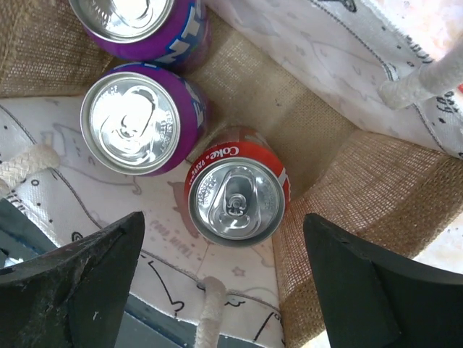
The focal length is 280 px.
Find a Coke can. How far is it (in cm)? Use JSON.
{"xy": [236, 184], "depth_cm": 15.3}
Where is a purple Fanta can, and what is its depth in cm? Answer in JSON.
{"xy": [164, 32], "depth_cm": 14.2}
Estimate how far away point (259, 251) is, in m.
0.199
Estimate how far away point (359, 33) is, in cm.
11.3
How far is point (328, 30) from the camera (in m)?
0.129
